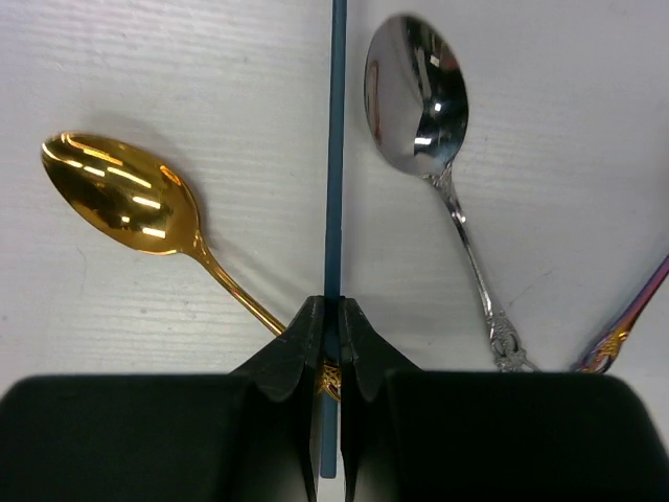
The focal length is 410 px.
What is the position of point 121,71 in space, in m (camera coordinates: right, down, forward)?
(-0.070, -0.059, 0.136)

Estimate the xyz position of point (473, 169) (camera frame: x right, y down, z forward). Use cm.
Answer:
(5.2, -2.9, 15.0)

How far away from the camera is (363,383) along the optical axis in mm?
72

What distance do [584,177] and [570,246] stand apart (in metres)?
0.027

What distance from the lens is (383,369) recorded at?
8.2 centimetres

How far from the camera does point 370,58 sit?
0.124m

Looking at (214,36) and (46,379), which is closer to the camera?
(46,379)

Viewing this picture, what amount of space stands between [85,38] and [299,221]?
9.3cm

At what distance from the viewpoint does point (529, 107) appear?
0.475 feet

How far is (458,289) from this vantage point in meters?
0.162

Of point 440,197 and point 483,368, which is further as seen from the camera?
point 483,368

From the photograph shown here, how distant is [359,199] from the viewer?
15.1 cm

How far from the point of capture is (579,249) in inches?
6.28

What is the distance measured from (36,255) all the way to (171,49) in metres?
0.091

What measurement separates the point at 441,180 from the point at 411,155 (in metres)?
0.018

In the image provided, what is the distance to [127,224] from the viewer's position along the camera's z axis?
0.140m

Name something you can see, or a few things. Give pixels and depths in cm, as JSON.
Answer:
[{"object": "gold spoon", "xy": [125, 199], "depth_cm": 13.7}, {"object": "blue chopstick", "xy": [337, 157], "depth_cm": 13.8}, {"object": "purple-gold handle", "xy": [627, 314], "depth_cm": 16.4}, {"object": "silver spoon", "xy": [418, 94], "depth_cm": 12.5}]

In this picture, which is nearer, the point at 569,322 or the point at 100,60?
the point at 100,60
